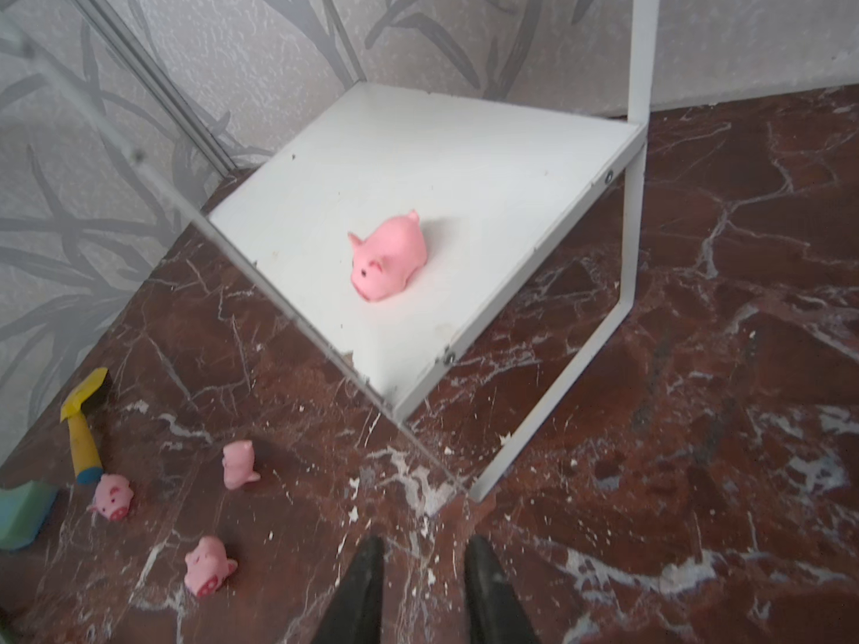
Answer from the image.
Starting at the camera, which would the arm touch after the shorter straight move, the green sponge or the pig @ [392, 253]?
the pig

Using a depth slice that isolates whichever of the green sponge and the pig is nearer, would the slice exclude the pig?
no

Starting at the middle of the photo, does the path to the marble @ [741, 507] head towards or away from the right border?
towards

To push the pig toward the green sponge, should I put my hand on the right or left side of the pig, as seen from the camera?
right

